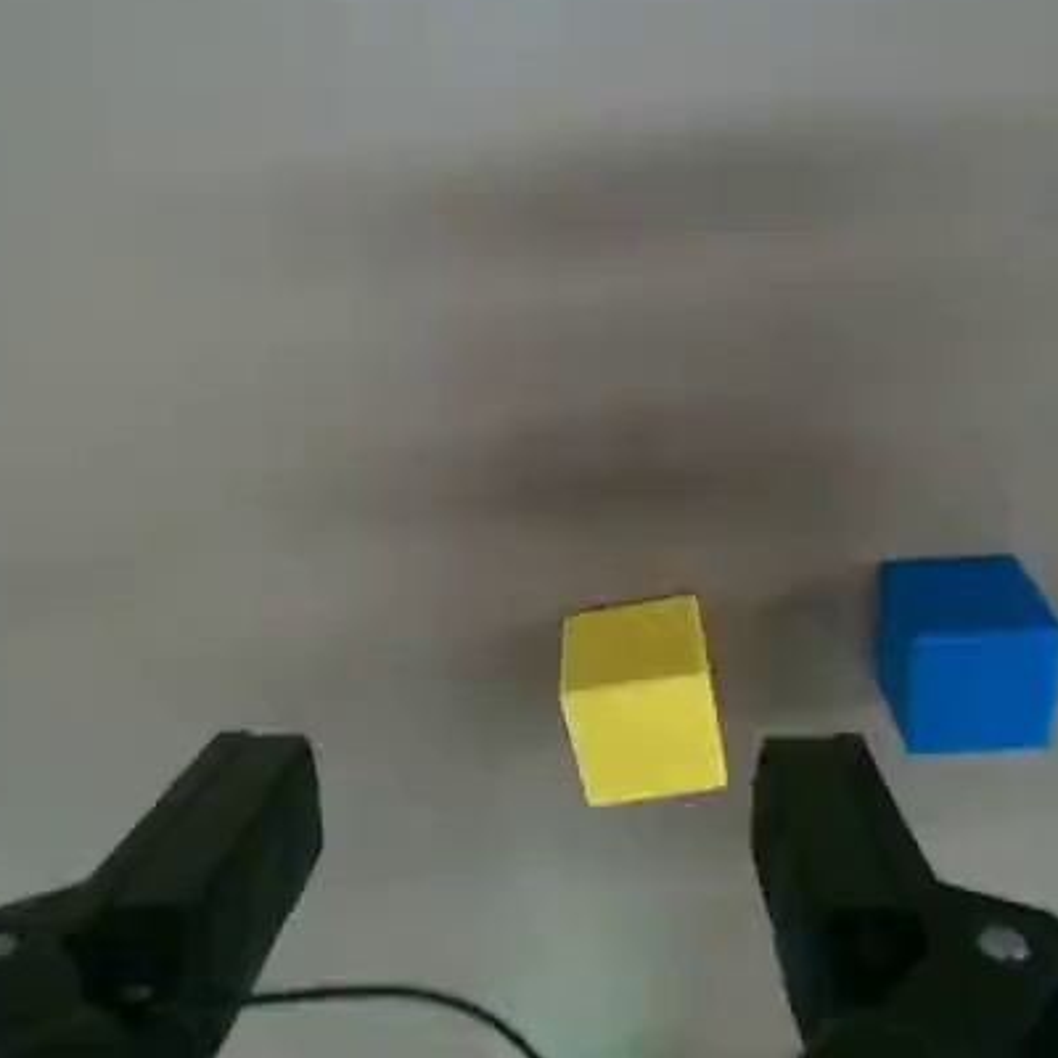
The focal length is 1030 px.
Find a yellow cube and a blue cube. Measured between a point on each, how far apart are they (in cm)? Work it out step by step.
Yellow cube: pixel (644, 696), depth ~ 33.0 cm
Blue cube: pixel (972, 649), depth ~ 32.4 cm
Difference across the image ~ 10.5 cm
Depth difference = 33.0 - 32.4 = 0.6 cm
Straight-line distance = sqrt(difference across the image**2 + depth difference**2) = sqrt(10.5**2 + 0.6**2) = 10.5 cm
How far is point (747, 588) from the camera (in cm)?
37.4
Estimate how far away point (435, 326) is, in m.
0.334
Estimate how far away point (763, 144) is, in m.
0.311
